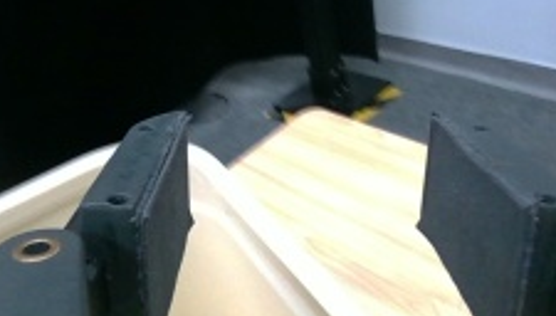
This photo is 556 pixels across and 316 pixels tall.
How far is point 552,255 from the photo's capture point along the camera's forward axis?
0.075m

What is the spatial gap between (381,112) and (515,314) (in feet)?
5.297

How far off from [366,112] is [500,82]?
1.350 ft

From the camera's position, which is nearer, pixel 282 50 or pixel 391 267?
pixel 391 267

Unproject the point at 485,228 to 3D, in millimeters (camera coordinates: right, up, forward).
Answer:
(32, -11, 84)

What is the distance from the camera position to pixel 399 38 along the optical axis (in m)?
1.857

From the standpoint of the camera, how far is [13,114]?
1290 millimetres

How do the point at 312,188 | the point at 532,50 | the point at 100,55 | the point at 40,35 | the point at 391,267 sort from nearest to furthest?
1. the point at 391,267
2. the point at 312,188
3. the point at 40,35
4. the point at 100,55
5. the point at 532,50

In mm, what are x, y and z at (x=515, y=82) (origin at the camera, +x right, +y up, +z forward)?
(712, 228, 1617)

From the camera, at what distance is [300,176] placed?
2.026 feet

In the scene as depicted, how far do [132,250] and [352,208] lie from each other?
0.497 m

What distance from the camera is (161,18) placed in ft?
4.913

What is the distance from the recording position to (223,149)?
1.660m

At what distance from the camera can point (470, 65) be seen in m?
1.703

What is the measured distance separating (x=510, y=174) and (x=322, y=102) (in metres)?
1.654

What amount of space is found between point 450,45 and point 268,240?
1.720 metres

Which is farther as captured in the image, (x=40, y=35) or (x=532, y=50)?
(x=532, y=50)

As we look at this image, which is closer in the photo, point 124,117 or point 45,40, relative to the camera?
point 45,40

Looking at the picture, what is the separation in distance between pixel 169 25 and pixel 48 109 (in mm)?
417

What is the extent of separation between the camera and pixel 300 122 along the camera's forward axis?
27.68 inches

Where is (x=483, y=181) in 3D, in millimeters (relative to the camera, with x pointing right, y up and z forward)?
(31, -4, 84)

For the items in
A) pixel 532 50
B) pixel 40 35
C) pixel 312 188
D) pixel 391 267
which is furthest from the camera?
pixel 532 50

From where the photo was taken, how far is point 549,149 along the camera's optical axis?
138.0 centimetres
